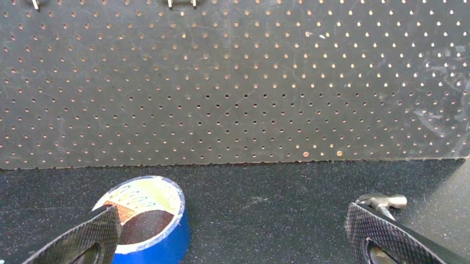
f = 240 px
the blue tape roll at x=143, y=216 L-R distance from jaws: Left by 4.3 in
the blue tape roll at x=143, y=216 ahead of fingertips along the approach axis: 5.0 in
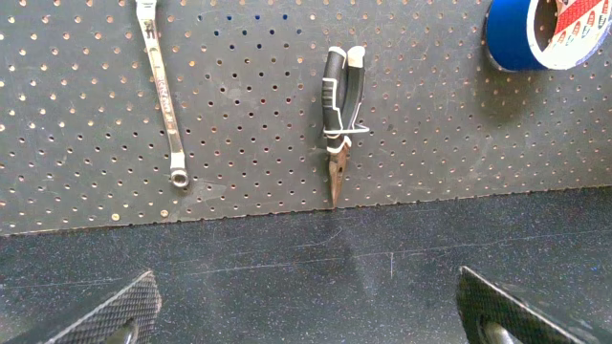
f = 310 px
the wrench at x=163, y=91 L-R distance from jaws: Left by 5.6 in
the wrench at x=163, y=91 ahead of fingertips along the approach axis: 8.4 in
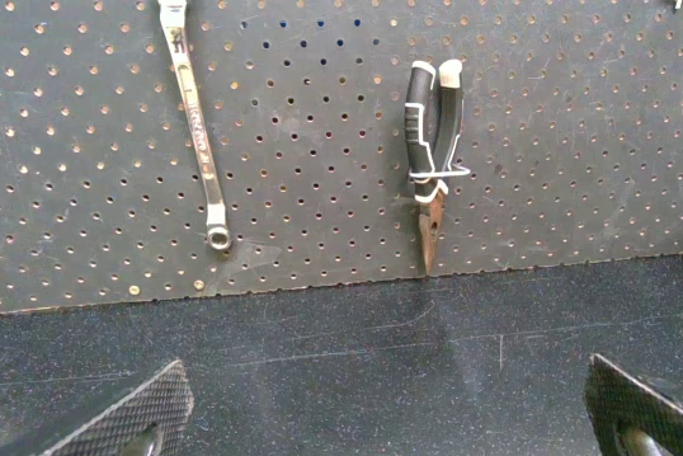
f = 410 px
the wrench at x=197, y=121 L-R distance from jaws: Left by 5.6 in
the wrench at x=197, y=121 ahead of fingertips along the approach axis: 8.4 in
